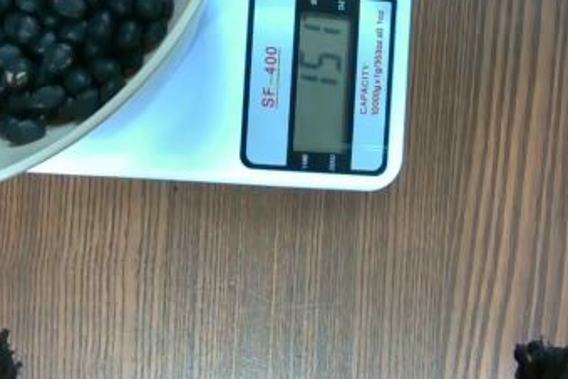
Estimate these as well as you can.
Where along the depth axis is the display @ (322, 67), counting from the camera, in cm? Roughly is fine.
Answer:
20cm.
Quick question, how long is the display @ (322, 67), in cm? Roughly is fine.
Answer:
5cm.
Before the grasp: does the display @ (322, 67) fit within a 4cm grip aperture? Yes or no?
Answer:
Yes.
